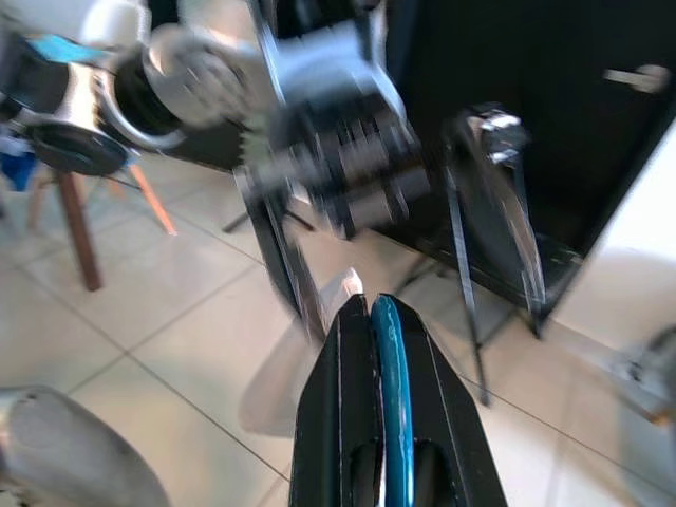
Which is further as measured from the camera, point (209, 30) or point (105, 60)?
point (105, 60)

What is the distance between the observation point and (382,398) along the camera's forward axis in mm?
69

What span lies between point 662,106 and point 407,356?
121.2cm

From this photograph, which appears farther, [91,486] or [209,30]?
[91,486]

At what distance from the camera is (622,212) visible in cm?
108.6

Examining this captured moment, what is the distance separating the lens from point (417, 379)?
0.07m

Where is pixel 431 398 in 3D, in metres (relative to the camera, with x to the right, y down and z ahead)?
(0.015, 0.025, 0.071)

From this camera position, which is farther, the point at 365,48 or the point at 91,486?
the point at 91,486

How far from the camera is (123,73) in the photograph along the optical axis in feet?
0.92

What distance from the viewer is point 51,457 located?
12.07 inches

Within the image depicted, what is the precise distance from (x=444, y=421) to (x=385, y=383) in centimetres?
1.1

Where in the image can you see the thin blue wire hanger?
[387,380]

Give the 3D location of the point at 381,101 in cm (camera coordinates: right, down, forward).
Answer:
(1.5, -5.5, 15.7)

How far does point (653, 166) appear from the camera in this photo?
101.9 cm

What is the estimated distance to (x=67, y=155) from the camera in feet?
1.03

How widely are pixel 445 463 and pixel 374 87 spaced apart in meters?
0.13

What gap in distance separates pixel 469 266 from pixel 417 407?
1.04 m

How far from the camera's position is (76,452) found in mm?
329
